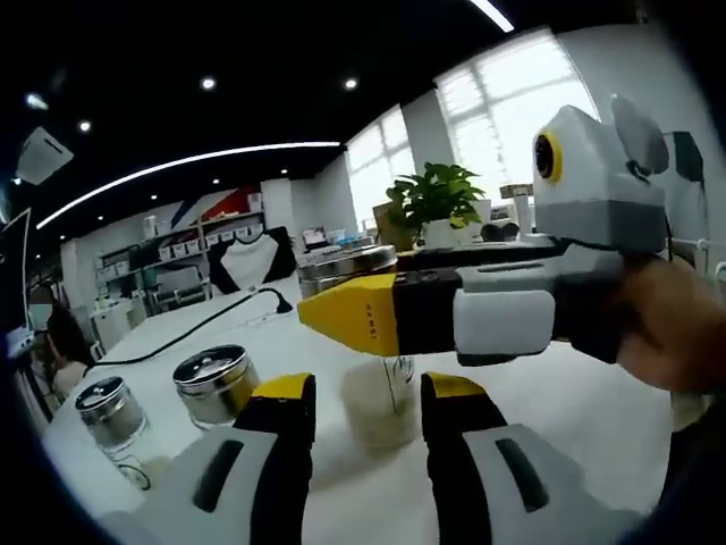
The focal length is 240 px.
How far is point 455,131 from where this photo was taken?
228.0 cm

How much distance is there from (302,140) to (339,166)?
0.934 m

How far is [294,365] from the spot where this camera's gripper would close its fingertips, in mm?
166

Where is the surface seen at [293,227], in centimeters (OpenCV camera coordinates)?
(-170.0, -93.5, 499.8)

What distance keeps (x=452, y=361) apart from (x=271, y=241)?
110.3 cm

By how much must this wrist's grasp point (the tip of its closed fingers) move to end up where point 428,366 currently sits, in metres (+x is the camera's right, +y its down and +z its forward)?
(0.057, 0.040, 0.083)

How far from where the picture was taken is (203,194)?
4.087 meters

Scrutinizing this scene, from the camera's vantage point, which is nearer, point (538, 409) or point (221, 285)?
point (538, 409)

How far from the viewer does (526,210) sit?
84.0cm

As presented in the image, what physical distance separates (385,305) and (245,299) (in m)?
0.438

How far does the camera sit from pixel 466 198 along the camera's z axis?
846 mm

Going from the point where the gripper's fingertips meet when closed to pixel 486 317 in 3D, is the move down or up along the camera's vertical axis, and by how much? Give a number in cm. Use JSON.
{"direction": "up", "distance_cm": 3.8}

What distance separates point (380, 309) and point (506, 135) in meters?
2.585

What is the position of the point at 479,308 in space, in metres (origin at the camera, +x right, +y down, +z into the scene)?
(0.030, 0.010, 0.060)

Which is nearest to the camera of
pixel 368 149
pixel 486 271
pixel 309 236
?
pixel 486 271

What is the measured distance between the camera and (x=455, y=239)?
33.19 inches

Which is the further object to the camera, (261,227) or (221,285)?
(261,227)

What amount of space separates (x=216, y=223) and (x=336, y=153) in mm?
2880

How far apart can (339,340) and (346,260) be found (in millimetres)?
36

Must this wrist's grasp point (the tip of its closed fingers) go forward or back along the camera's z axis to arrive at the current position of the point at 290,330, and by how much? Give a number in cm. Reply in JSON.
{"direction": "forward", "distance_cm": 24.2}

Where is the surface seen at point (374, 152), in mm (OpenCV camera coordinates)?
(70, -1902, 3539)

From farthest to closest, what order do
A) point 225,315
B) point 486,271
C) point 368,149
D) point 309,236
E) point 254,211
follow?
point 254,211
point 368,149
point 309,236
point 225,315
point 486,271

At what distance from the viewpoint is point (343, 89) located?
261.6cm

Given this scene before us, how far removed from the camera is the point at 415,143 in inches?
108.52

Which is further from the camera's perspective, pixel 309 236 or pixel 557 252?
pixel 309 236

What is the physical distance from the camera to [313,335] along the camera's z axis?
333mm

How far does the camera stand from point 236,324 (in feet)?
1.465
